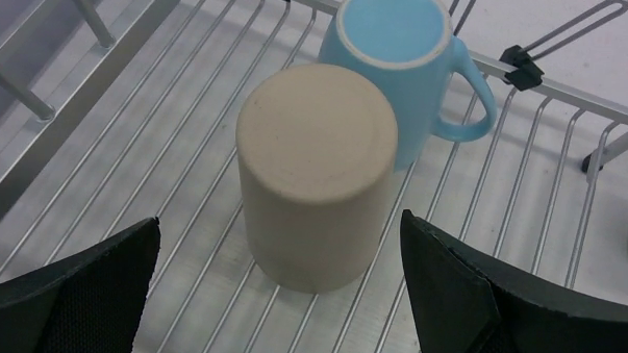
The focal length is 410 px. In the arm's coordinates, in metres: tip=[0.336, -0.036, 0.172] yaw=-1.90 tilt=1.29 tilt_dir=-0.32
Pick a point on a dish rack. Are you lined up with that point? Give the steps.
Dish rack: at (88, 158)
Where the gripper would land, going straight down: (288, 312)
Offset right in the image ≈ -0.167 m
Offset up in the image ≈ 0.121 m
Image right, in the arm's axes = (cos(yaw), sin(yaw)) = (cos(-1.90), sin(-1.90)) = (-0.323, -0.946)
Image up, in the arm's axes = (-sin(yaw), cos(yaw)) = (0.946, -0.323)
Move = offset right * image right + offset up * image up = -0.167 * (-0.323, -0.946) + 0.121 * (0.946, -0.323) = (0.168, 0.119) m
New position = tip + move = (0.336, -0.036) + (0.168, 0.119) = (0.504, 0.083) m
Distance to move = sqrt(0.168^2 + 0.119^2) = 0.206 m
Lined up (within 0.02 m)? 0.206 >= 0.02, so no
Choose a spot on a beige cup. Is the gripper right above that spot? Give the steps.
Beige cup: at (317, 127)
Where the gripper would land, going straight down: (288, 312)
Offset right in the image ≈ 0.014 m
Offset up in the image ≈ 0.042 m
Image right, in the arm's axes = (cos(yaw), sin(yaw)) = (cos(-1.90), sin(-1.90)) = (-0.323, -0.946)
Image up, in the arm's axes = (-sin(yaw), cos(yaw)) = (0.946, -0.323)
Move = offset right * image right + offset up * image up = 0.014 * (-0.323, -0.946) + 0.042 * (0.946, -0.323) = (0.035, -0.027) m
New position = tip + move = (0.336, -0.036) + (0.035, -0.027) = (0.371, -0.063) m
Distance to move = sqrt(0.035^2 + (-0.027)^2) = 0.044 m
Lined up (within 0.02 m)? 0.044 >= 0.02, so no
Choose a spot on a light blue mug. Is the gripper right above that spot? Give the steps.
Light blue mug: at (388, 33)
Where the gripper would land, going straight down: (288, 312)
Offset right in the image ≈ 0.051 m
Offset up in the image ≈ 0.107 m
Image right, in the arm's axes = (cos(yaw), sin(yaw)) = (cos(-1.90), sin(-1.90)) = (-0.323, -0.946)
Image up, in the arm's axes = (-sin(yaw), cos(yaw)) = (0.946, -0.323)
Move = offset right * image right + offset up * image up = 0.051 * (-0.323, -0.946) + 0.107 * (0.946, -0.323) = (0.085, -0.083) m
New position = tip + move = (0.336, -0.036) + (0.085, -0.083) = (0.421, -0.119) m
Distance to move = sqrt(0.085^2 + (-0.083)^2) = 0.119 m
Lined up (within 0.02 m)? 0.119 >= 0.02, so no
